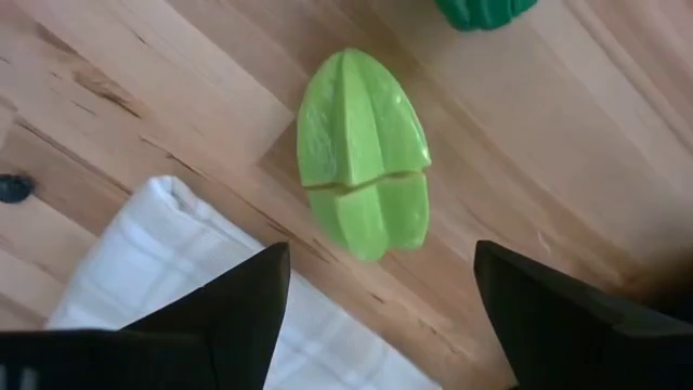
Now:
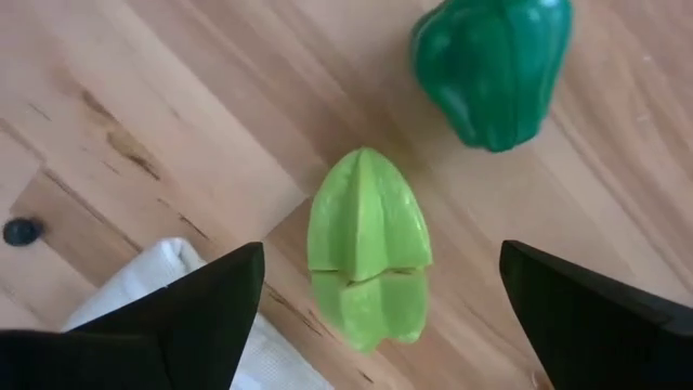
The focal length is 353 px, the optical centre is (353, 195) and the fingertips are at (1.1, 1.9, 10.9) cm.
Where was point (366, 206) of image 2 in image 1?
[354, 108]
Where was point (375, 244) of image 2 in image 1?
[367, 148]
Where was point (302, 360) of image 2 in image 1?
[319, 292]
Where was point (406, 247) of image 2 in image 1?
[401, 149]
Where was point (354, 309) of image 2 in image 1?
[352, 218]
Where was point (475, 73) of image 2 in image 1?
out of view
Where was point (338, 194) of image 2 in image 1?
[323, 101]
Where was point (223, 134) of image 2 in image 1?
[195, 56]
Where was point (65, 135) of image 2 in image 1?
[30, 79]
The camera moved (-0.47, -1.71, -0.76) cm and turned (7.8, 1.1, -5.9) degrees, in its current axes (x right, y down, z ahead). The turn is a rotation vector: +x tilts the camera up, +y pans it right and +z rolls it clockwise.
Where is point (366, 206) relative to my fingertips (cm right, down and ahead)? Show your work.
Match in image 1: (354, 108)
Lens distortion: small
Without the rotation = (354, 108) rotated by (-7.8, -1.1, 5.9) degrees = (354, 158)
Disparity in y = 158 - 206 = -48 px
Pixels from centre = 158 - 195 = -37 px
Depth = (focal length * move down - pixels from centre * move ahead) / disparity = (353 * (-1.71) - (-37) * (-0.76)) / (-48) = (-603.63 - 28.12) / (-48) = -631.75 / (-48) = 13.2 cm
Right of the camera = (x - centre x) * depth / focal length = (366 - 353) * 13.2 / 353 = 0.5 cm
Down from the camera = (y - centre y) * depth / focal length = (206 - 195) * 13.2 / 353 = 0.4 cm
Offset = (right, down, depth) - fingertips = (0.5, 0.4, 13.2) - (1.1, 1.9, 10.9) = (-0.6, -1.5, 2.3) cm
Is that point where the fingertips would close? no
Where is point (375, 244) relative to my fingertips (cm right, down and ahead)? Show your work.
Match in image 1: (367, 148)
Lens distortion: small
Without the rotation = (367, 148) rotated by (-7.8, -1.1, 5.9) degrees = (362, 198)
Disparity in y = 198 - 244 = -46 px
Pixels from centre = 198 - 195 = 3 px
Depth = (focal length * move down - pixels from centre * move ahead) / disparity = (353 * (-1.71) - 3 * (-0.76)) / (-46) = (-603.63 - (-2.28)) / (-46) = -601.35 / (-46) = 13.1 cm
Right of the camera = (x - centre x) * depth / focal length = (375 - 353) * 13.1 / 353 = 0.8 cm
Down from the camera = (y - centre y) * depth / focal length = (244 - 195) * 13.1 / 353 = 1.8 cm
Offset = (right, down, depth) - fingertips = (0.8, 1.8, 13.1) - (1.1, 1.9, 10.9) = (-0.3, -0.1, 2.2) cm
Is that point where the fingertips would close? no
